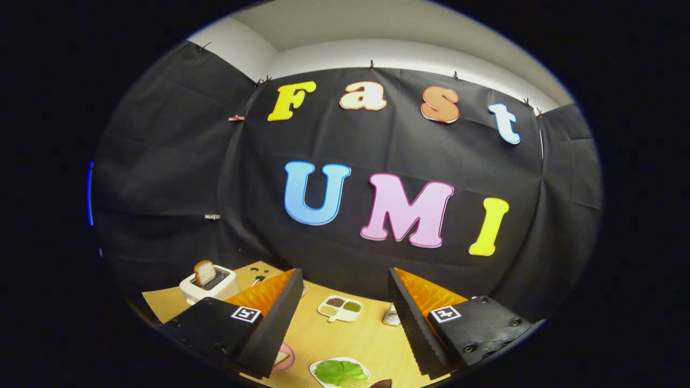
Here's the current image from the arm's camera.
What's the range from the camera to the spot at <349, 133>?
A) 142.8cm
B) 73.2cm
B

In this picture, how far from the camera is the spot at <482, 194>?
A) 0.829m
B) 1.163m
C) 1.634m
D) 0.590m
D

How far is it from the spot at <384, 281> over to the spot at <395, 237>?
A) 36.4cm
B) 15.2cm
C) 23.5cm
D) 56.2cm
C

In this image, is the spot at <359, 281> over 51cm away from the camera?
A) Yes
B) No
A

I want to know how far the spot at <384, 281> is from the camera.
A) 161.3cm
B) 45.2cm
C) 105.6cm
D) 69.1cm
D

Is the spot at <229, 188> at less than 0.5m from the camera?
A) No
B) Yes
A

